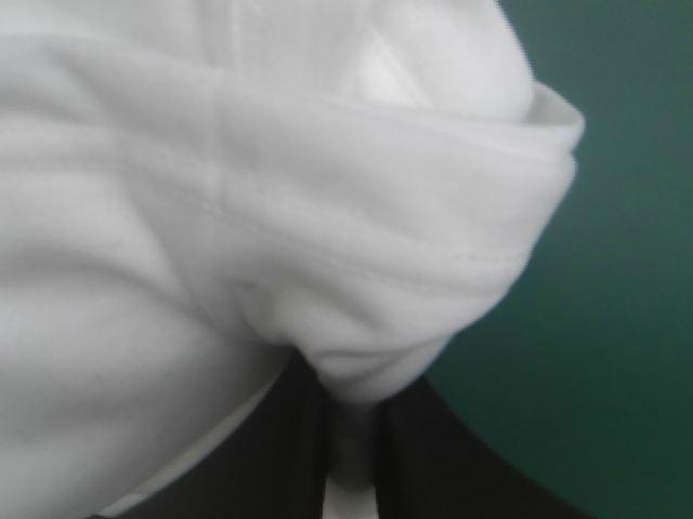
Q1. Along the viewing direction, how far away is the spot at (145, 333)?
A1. 4.9 in

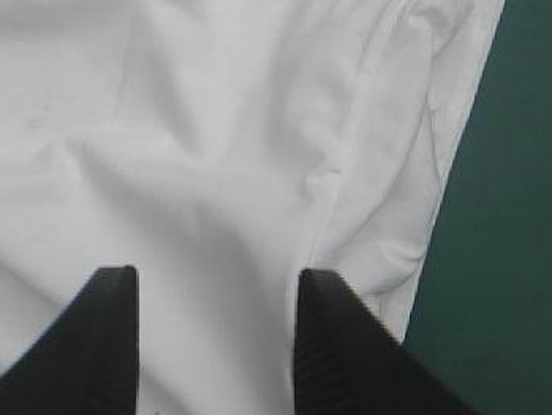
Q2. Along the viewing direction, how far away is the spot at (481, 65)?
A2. 12.9 in

